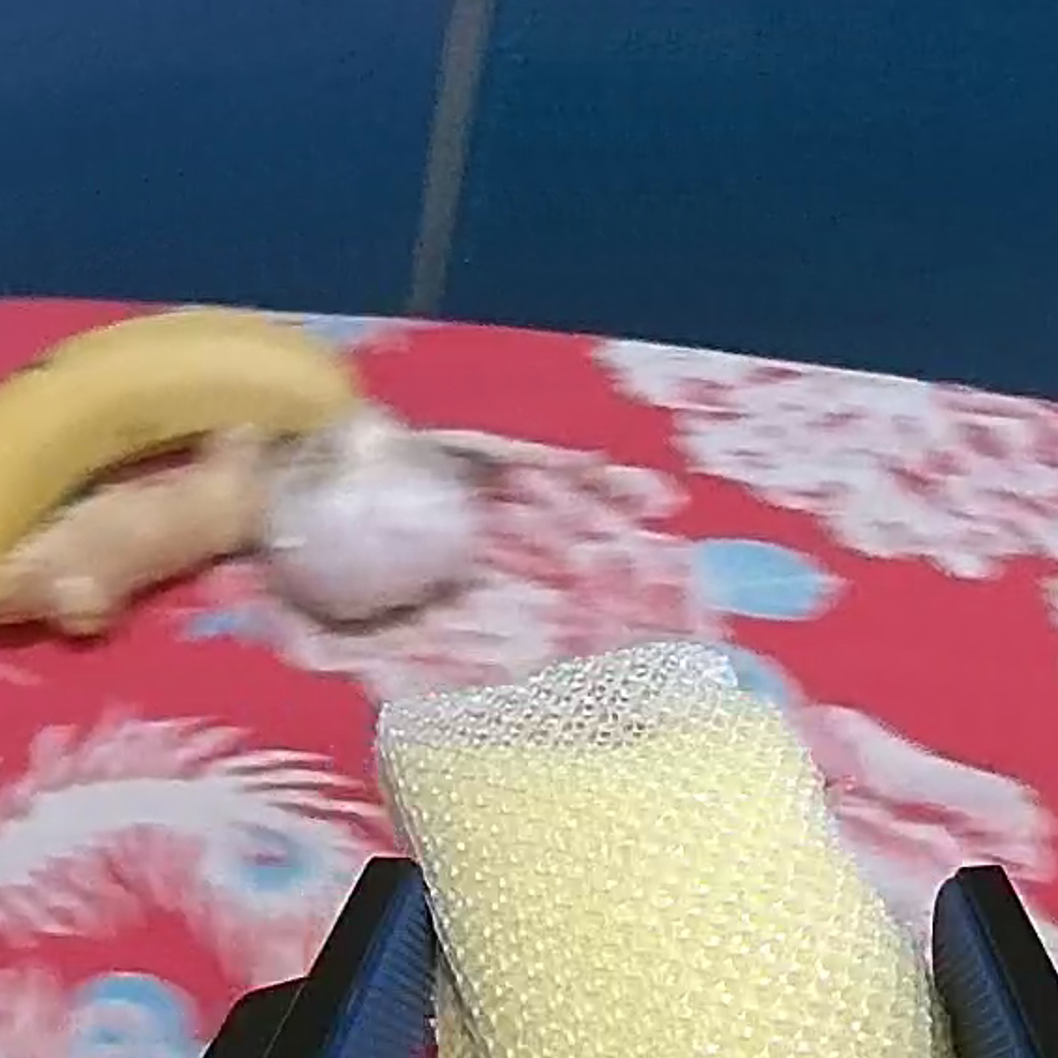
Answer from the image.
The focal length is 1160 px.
What width must the gripper clear to close on the garlic bulb? I need it in inches.
approximately 2.0 inches

Quick check: how far is the red floral cloth seen at x=42, y=892 from the garlic bulb seen at x=373, y=519? I need it in inches.
approximately 4.4 inches

Could you tell me how far apart the pale yellow sponge seen at x=697, y=1053 and the banana seen at x=145, y=384 really are? I need it in inches.
approximately 9.8 inches

